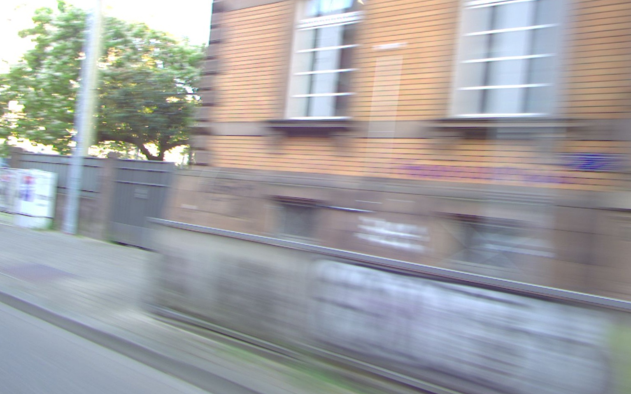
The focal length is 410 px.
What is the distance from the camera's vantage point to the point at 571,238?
182 inches

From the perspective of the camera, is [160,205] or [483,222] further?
[160,205]

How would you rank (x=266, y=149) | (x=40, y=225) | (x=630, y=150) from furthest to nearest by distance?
(x=40, y=225) > (x=266, y=149) > (x=630, y=150)

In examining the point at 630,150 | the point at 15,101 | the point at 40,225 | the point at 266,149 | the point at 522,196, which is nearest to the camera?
the point at 522,196

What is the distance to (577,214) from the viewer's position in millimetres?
4626

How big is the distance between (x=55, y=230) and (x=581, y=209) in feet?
37.2

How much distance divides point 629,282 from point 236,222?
5828 millimetres

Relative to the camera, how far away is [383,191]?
6.01 metres

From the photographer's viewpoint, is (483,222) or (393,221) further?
(393,221)

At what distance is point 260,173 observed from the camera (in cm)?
748

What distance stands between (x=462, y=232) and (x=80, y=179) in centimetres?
913

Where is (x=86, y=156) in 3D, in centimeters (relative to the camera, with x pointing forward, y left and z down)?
(1138, 607, -103)

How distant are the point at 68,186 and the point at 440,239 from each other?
9447mm

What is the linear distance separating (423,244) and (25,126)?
18204mm

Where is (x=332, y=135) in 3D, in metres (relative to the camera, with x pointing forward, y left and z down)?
(6.71, -0.29, -0.97)

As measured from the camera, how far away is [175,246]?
4419 millimetres

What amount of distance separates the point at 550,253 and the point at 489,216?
83cm

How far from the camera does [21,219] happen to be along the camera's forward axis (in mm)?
10660

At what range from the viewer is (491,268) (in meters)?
5.25

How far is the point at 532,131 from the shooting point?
274 cm

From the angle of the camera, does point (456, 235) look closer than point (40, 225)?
Yes

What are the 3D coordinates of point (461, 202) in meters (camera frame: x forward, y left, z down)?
(5.26, -1.93, 0.08)

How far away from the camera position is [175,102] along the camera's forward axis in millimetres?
12502
